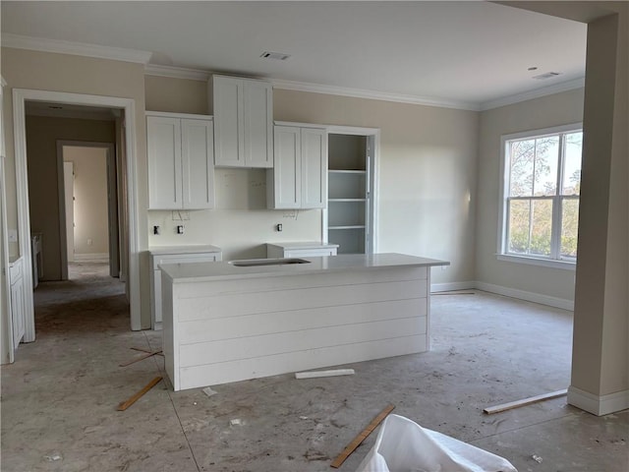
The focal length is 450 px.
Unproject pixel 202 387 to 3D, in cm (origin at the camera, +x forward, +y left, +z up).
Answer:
(322, 80, -109)

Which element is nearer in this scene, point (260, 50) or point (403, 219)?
point (260, 50)

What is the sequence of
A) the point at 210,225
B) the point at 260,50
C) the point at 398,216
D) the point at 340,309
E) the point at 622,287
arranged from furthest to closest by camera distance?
the point at 398,216
the point at 210,225
the point at 260,50
the point at 340,309
the point at 622,287

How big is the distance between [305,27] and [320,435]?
315cm

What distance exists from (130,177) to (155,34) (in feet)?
4.63

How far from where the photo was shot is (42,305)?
577 cm

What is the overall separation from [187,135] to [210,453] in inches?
134

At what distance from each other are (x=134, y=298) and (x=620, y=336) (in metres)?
4.22

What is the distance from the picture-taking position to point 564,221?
5.71m

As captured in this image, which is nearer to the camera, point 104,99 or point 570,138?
point 104,99

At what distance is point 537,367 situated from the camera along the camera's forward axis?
3.69 metres

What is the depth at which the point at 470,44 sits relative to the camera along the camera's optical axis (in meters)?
4.21

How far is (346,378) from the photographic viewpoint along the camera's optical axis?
3.42m

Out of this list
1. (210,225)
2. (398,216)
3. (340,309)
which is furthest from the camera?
(398,216)

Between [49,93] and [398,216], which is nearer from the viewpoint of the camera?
[49,93]

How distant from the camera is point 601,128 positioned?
9.05ft

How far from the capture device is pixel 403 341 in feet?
13.0

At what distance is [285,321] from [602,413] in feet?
7.19

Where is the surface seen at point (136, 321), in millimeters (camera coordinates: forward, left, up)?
(4656, 1847, -880)

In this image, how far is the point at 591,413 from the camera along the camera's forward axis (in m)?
2.86

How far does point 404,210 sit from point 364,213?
0.58m

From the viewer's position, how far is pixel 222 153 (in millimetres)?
4980

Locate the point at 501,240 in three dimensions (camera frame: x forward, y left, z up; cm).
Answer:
(658, -274, -6)
